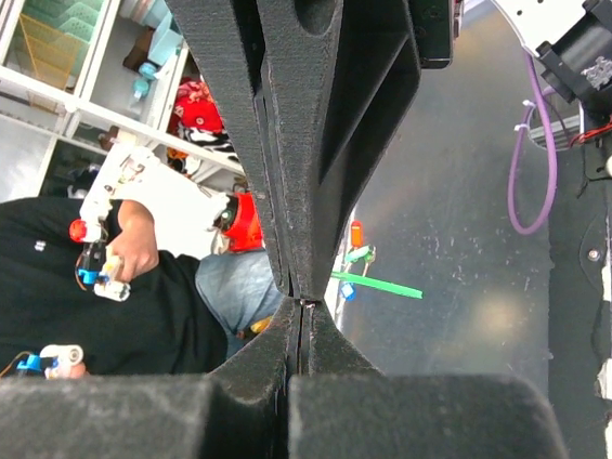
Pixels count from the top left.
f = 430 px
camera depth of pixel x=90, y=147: 209.6 cm.
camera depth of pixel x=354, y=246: 76.4 cm.
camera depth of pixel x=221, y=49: 9.3 cm.
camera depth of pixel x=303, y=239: 11.2 cm.
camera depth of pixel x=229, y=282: 106.1 cm.
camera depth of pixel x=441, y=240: 61.4 cm.
